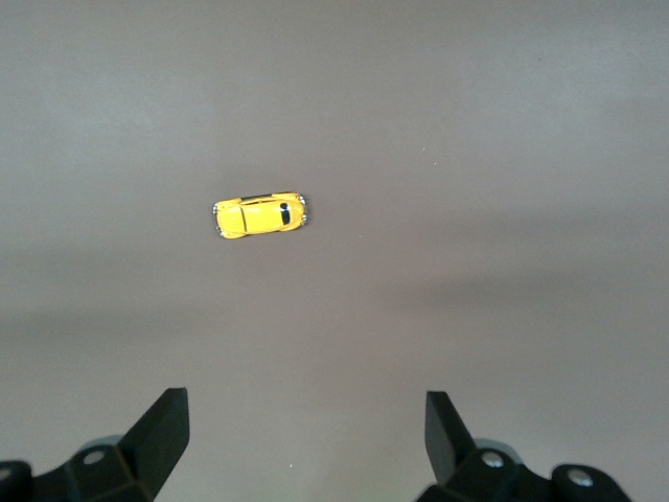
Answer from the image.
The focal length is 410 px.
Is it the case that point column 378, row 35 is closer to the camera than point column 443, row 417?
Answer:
No.
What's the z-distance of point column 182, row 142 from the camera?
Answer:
48.6 cm.
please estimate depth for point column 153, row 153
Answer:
48.9 cm.
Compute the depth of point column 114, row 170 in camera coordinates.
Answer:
49.3 cm.
